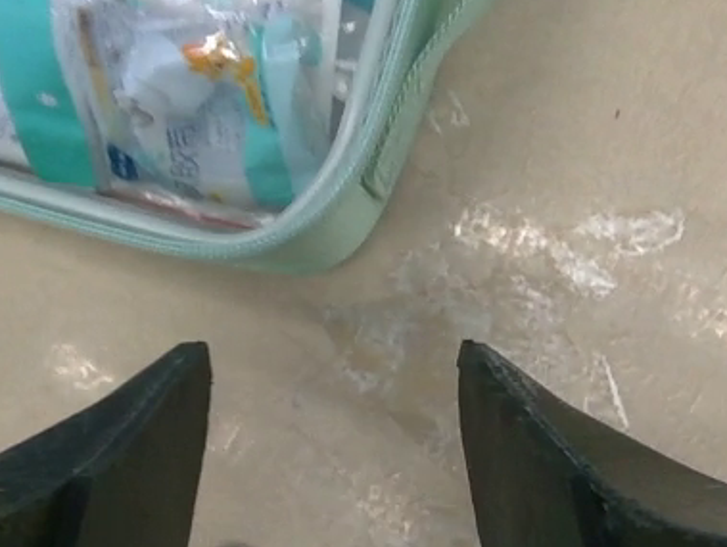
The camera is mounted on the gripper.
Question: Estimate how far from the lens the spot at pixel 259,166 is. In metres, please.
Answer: It's roughly 0.208m from the lens.

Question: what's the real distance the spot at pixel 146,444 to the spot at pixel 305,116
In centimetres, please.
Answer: The distance is about 12.0cm.

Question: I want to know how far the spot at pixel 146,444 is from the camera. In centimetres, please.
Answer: About 10.1cm.

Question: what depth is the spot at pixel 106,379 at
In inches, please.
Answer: About 10.1in.

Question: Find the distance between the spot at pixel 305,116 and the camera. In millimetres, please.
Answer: Estimated at 201mm.

